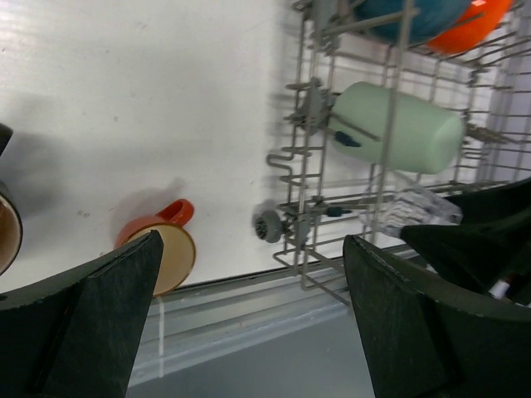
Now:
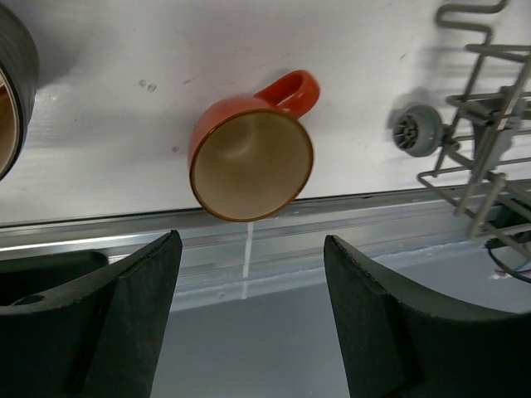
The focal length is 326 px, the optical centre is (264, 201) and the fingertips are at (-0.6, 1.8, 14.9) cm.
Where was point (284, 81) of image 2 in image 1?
[172, 206]
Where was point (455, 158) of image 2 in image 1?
[289, 240]
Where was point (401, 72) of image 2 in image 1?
[253, 191]
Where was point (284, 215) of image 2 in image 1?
[188, 296]
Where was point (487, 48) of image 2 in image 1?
[290, 178]
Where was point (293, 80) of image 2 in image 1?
[177, 204]
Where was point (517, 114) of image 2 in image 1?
[306, 212]
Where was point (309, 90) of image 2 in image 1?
[187, 210]
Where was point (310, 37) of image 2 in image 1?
[190, 177]
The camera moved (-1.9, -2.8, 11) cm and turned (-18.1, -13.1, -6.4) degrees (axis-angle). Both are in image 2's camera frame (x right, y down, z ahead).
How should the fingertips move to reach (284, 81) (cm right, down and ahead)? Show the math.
In image 1: (172, 206)
Lens distortion: small
Corrected for the turn = (172, 206) rotated by (18.1, 13.1, 6.4) degrees = (253, 95)
Parallax in x = 253 − 284 = -31 px
Pixels from centre = 253 − 264 = -11 px
Depth = (focal length × move right − pixels from centre × move ahead) / parallax = (326 × (-1.9) − (-11) × 11) / (-31) = (-619.4 − (-121)) / (-31) = -498.4 / (-31) = 16.1 cm
Right of the camera = (x − centre x) × depth / focal length = (284 − 264) × 16.1 / 326 = 1.0 cm
Down from the camera = (y − centre y) × depth / focal length = (81 − 201) × 16.1 / 326 = -5.9 cm
From the fingertips = (right, down, depth) − fingertips = (1.0, -5.9, 16.1) − (-0.6, 1.8, 14.9) = (1.6, -7.7, 1.2) cm
Between the fingers? no
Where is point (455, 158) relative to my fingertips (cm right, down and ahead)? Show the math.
In image 1: (289, 240)
Lens distortion: small
Corrected for the turn = (289, 240) rotated by (18.1, 13.1, 6.4) degrees = (369, 142)
Parallax in x = 369 − 455 = -86 px
Pixels from centre = 369 − 264 = 105 px
Depth = (focal length × move right − pixels from centre × move ahead) / parallax = (326 × (-1.9) − 105 × 11) / (-86) = (-619.4 − 1155) / (-86) = -1774.4 / (-86) = 20.6 cm
Right of the camera ≈ 12.2 cm
Down from the camera ≈ -2.7 cm
From the fingertips = (right, down, depth) − fingertips = (12.2, -2.7, 20.6) − (-0.6, 1.8, 14.9) = (12.8, -4.5, 5.7) cm
Between the fingers? no
